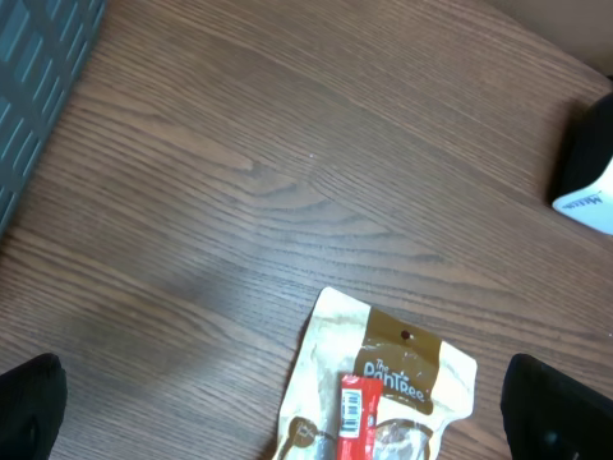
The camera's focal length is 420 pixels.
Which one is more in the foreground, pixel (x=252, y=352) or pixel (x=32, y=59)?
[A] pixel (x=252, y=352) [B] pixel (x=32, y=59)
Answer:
[B] pixel (x=32, y=59)
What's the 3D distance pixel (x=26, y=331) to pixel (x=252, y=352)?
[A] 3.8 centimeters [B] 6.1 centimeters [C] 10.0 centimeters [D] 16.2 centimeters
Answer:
[D] 16.2 centimeters
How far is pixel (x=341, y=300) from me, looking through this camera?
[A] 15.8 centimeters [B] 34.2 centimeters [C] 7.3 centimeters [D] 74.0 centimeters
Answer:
[B] 34.2 centimeters
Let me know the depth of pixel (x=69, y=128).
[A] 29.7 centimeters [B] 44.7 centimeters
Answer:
[A] 29.7 centimeters
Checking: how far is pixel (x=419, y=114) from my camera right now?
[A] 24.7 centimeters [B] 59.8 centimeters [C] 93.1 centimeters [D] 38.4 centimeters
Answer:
[D] 38.4 centimeters
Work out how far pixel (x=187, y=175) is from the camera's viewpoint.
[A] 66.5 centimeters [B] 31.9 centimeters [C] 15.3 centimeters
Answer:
[B] 31.9 centimeters
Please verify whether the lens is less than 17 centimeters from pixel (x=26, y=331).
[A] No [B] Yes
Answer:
[A] No
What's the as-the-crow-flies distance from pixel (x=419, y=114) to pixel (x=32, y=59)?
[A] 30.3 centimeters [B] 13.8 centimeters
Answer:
[A] 30.3 centimeters
